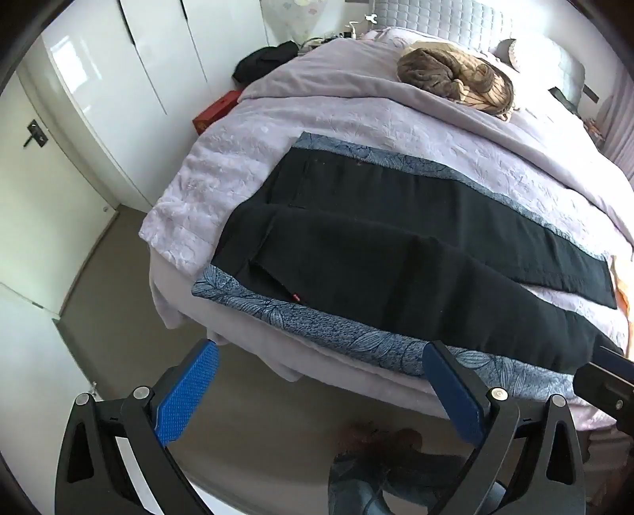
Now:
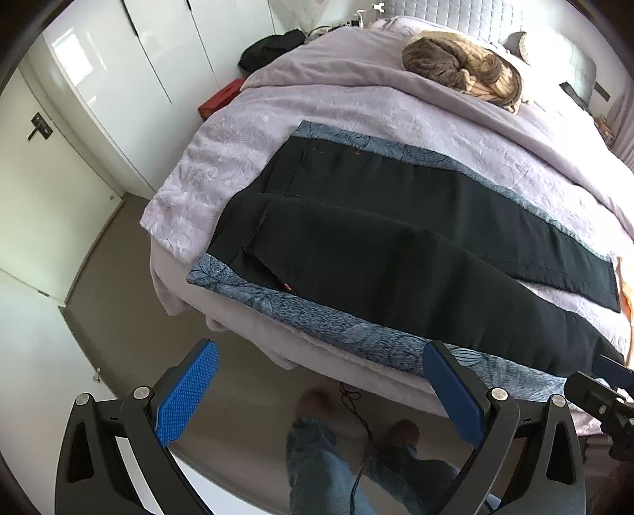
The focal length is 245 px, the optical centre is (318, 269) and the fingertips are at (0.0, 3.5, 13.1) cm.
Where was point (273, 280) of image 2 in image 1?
[281, 291]
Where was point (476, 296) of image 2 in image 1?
[482, 300]
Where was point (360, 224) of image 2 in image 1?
[368, 234]
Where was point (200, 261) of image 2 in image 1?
[205, 272]
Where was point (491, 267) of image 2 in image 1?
[493, 272]
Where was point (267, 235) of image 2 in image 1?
[274, 246]
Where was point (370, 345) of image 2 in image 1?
[382, 352]
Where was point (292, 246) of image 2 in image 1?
[300, 256]
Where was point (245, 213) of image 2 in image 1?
[251, 224]
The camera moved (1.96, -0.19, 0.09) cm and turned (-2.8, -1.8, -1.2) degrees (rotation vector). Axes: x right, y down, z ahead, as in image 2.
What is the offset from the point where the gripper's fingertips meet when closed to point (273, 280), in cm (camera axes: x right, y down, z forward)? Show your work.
Same point in image 1: (281, 291)
Lens distortion: small
Corrected for the turn = (281, 291) rotated by (2.8, 1.8, 1.2) degrees = (289, 278)
Shift in x = 289 - 273 = 16 px
Pixels from centre = 289 - 318 = -29 px
Depth = (focal length * move right - pixels from centre * move ahead) / shift = (245 * 1.96 - (-29) * 0.09) / 16 = (480.2 - (-2.61)) / 16 = 482.81 / 16 = 30.2 cm
Right of the camera = (x - centre x) * depth / focal length = (273 - 318) * 30.2 / 245 = -5.5 cm
Down from the camera = (y - centre y) * depth / focal length = (280 - 269) * 30.2 / 245 = 1.4 cm
From the fingertips = (right, down, depth) - fingertips = (-5.5, 1.4, 30.2) - (0.0, 3.5, 13.1) = (-5.5, -2.1, 17.1) cm
Would closing now pinch that exact spot? no
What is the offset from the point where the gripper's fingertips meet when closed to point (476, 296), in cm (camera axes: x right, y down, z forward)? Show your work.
Same point in image 1: (482, 300)
Lens distortion: too large to triangulate
Depth by eye: about 22.5 cm
Right of the camera: about 17.3 cm
Down from the camera: about 3.0 cm
From the fingertips = (right, down, depth) - fingertips = (17.3, 3.0, 22.5) - (0.0, 3.5, 13.1) = (17.3, -0.5, 9.4) cm
Would closing now pinch that exact spot? no
